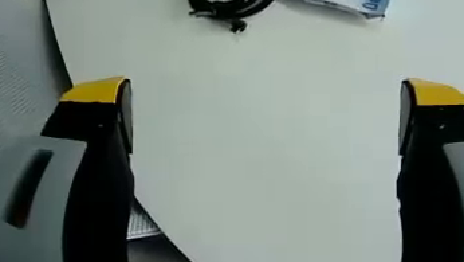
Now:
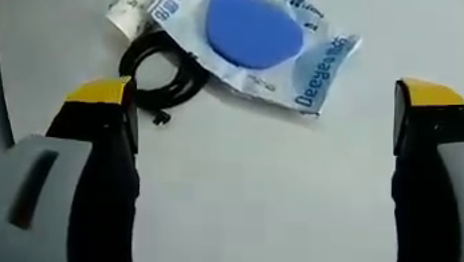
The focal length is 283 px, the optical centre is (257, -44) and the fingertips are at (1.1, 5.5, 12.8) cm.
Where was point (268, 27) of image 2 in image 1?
out of view
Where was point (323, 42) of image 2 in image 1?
out of view
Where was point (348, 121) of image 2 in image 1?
[405, 27]
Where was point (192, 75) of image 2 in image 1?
out of view
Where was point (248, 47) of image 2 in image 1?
out of view
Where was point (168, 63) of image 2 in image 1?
out of view
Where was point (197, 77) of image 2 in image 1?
out of view
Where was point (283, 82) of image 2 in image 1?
out of view
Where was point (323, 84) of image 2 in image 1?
out of view
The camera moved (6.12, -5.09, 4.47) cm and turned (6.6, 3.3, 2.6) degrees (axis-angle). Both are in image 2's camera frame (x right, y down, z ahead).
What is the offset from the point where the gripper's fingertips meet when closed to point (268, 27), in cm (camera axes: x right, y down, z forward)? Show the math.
Same point in image 1: out of view, so can't triangulate
Depth by eye ≈ 29.0 cm
Right of the camera = (x - centre x) × depth / focal length = (268 - 257) × 29.0 / 283 = 1.1 cm
Down from the camera = (y - centre y) × depth / focal length = (27 - (-44)) × 29.0 / 283 = 7.3 cm
From the fingertips = (right, down, depth) - fingertips = (1.1, 7.3, 29.0) - (1.1, 5.5, 12.8) = (0.0, 1.8, 16.2) cm
Between the fingers? no
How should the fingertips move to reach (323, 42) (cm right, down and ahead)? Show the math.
Same point in image 1: out of view, so can't triangulate
Depth by eye ≈ 28.0 cm
Right of the camera ≈ 6.9 cm
Down from the camera ≈ 8.9 cm
From the fingertips = (right, down, depth) - fingertips = (6.9, 8.9, 28.0) - (1.1, 5.5, 12.8) = (5.8, 3.4, 15.2) cm
Between the fingers? no
